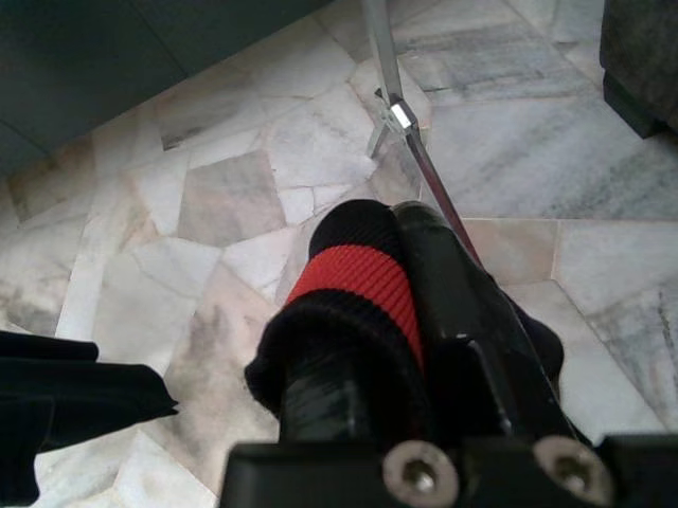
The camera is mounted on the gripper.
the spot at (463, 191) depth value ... 86.5cm
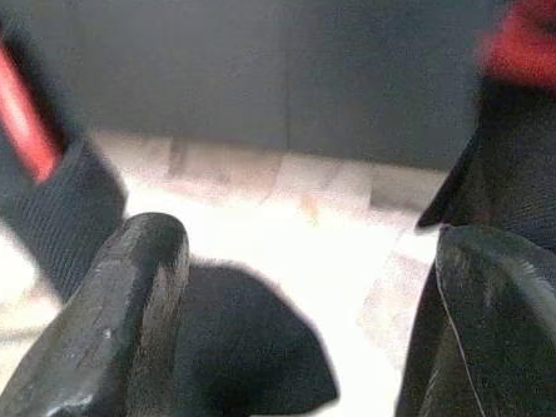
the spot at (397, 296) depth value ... 100.1cm
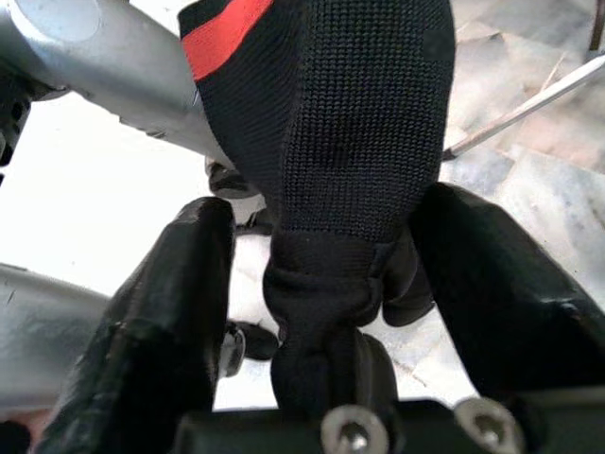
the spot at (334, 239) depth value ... 9.1cm
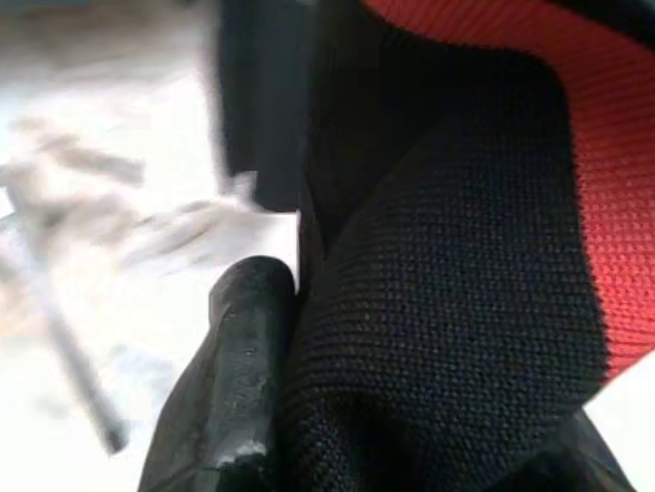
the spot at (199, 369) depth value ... 6.6cm
